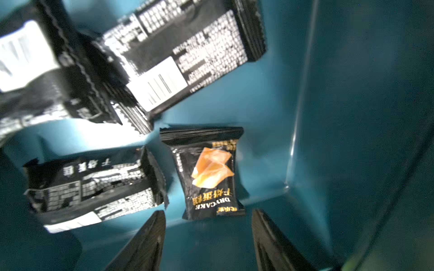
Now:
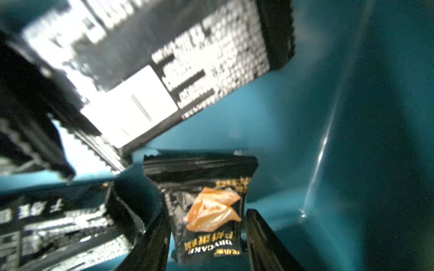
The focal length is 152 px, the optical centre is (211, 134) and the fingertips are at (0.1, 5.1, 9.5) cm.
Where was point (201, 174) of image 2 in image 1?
[201, 138]
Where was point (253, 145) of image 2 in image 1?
[241, 119]
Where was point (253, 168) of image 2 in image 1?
[239, 133]
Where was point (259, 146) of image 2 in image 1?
[246, 120]
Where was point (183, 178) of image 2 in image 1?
[189, 141]
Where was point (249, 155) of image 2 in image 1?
[238, 126]
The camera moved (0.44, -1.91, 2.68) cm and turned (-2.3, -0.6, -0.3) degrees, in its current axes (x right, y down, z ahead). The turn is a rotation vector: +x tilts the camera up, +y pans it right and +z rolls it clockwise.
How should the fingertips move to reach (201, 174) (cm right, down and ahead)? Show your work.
Match in image 1: (201, 138)
Lens distortion: small
With the camera's turn undone = (201, 138) rotated by (2.3, 0.6, 0.3) degrees = (203, 132)
Parallax in y = 132 - 174 = -42 px
Pixels from centre = 132 - 134 = -2 px
Depth = (focal length × move down - pixels from centre × move ahead) / parallax = (152 × (-1.91) - (-2) × 2.68) / (-42) = (-290.32 - (-5.36)) / (-42) = -284.96 / (-42) = 6.8 cm
Right of the camera = (x - centre x) × depth / focal length = (201 - 211) × 6.8 / 152 = -0.4 cm
Down from the camera = (y - centre y) × depth / focal length = (174 - 134) × 6.8 / 152 = 1.8 cm
Offset = (right, down, depth) - fingertips = (-0.4, 1.8, 6.8) - (0.1, 5.1, 9.5) = (-0.5, -3.3, -2.7) cm
Between the fingers? no
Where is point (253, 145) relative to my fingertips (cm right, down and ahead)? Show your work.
Match in image 1: (241, 119)
Lens distortion: small, but non-square pixels can throw off triangulation
Estimated depth ≈ 8.3 cm
Right of the camera = (x - centre x) × depth / focal length = (253 - 211) × 8.3 / 152 = 2.3 cm
Down from the camera = (y - centre y) × depth / focal length = (145 - 134) × 8.3 / 152 = 0.6 cm
Offset = (right, down, depth) - fingertips = (2.3, 0.6, 8.3) - (0.1, 5.1, 9.5) = (2.2, -4.5, -1.2) cm
Between the fingers? no
